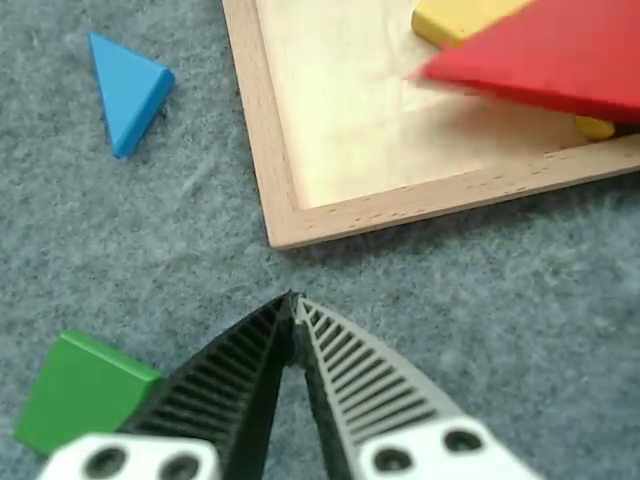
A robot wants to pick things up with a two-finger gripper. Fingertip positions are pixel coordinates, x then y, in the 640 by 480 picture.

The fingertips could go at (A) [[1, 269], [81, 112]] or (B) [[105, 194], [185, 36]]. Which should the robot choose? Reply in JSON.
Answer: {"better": "B", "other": "misses"}

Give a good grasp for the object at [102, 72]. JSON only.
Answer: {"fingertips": [[86, 120], [188, 53]]}

